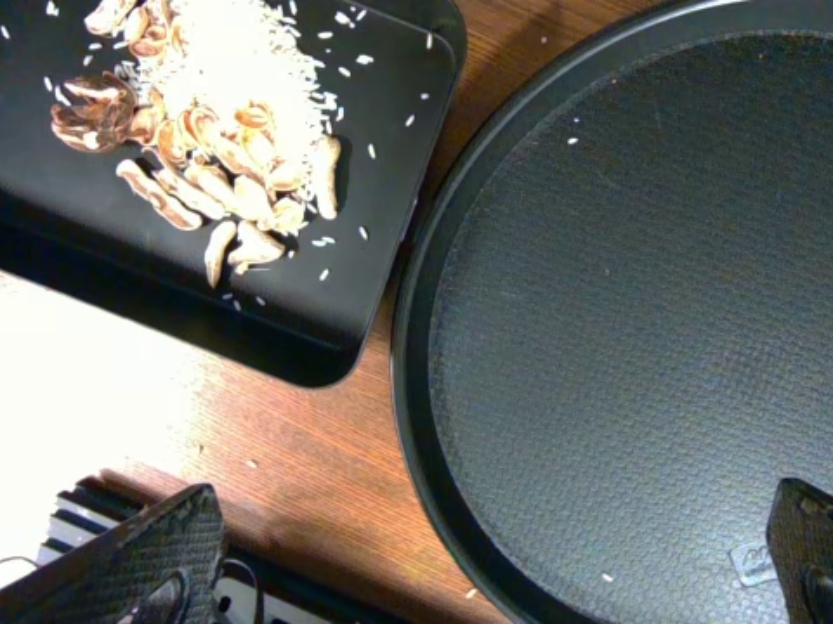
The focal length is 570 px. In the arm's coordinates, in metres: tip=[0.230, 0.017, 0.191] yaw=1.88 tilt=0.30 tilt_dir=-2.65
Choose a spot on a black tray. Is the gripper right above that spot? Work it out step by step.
Black tray: pixel (45, 217)
Where the gripper would land: (522, 317)
Error right in the picture ~ -0.258 m
Error up in the picture ~ 0.051 m
Picture right, in the arm's axes = (cos(yaw), sin(yaw)) = (cos(1.88), sin(1.88)) = (-0.304, 0.953)
Picture up, in the arm's axes = (-sin(yaw), cos(yaw)) = (-0.953, -0.304)
Move = error right * picture right + error up * picture up = -0.258 * (-0.304, 0.953) + 0.051 * (-0.953, -0.304) = (0.030, -0.261) m
Target = tip + move = (0.230, 0.017) + (0.030, -0.261) = (0.260, -0.244) m
Length of the move = sqrt(0.030**2 + (-0.261)**2) = 0.263 m
Lined up (within 0.02 m)? 0.263 >= 0.02, so no
